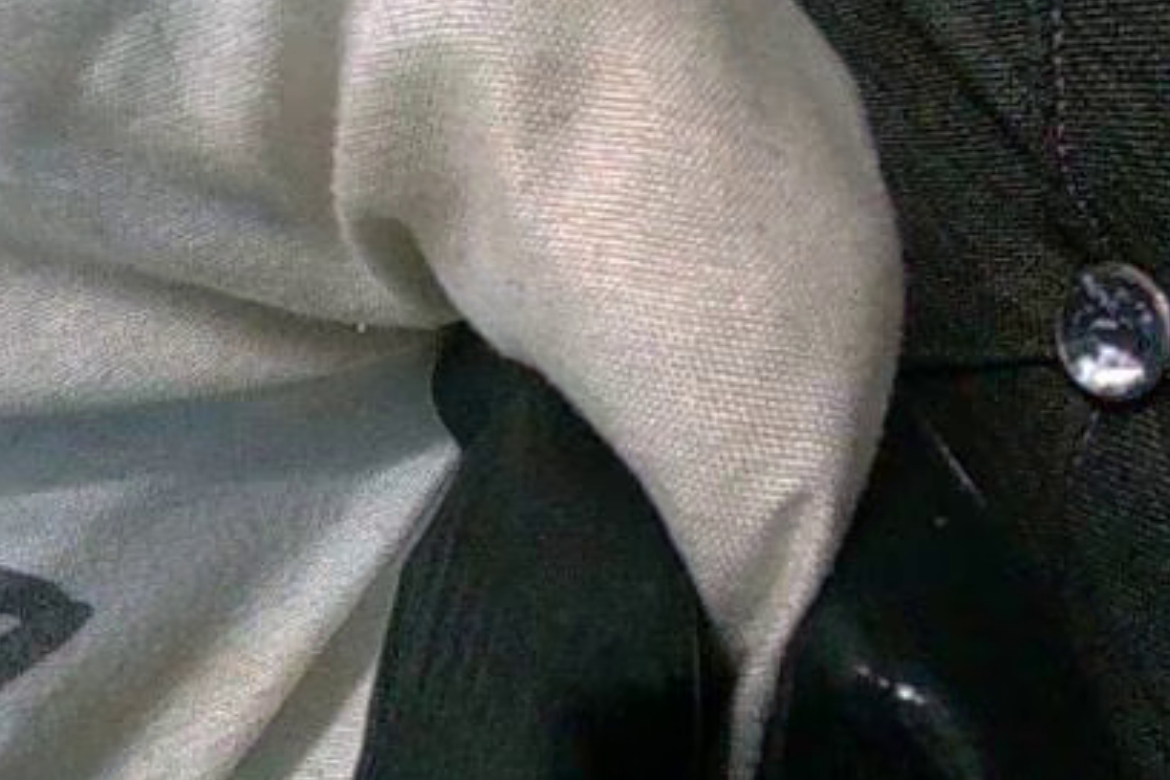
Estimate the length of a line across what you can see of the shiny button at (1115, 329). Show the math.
Actual size ≈ 1.4 cm
Endpoints: (1115, 262), (1115, 402)
Apparent size = 402 - 262 = 140 px
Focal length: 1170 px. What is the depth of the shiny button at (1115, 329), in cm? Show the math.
Distance from the camera = focal length · actual size / apparent size = 1170 · 1.4 / 140 = 11.7 cm
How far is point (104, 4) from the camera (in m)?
0.07
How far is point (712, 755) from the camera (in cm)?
6.4
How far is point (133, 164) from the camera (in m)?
0.07
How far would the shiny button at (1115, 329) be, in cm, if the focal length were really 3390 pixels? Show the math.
Distance from the camera = focal length · actual size / apparent size = 3390 · 1.4 / 140 = 33.9 cm
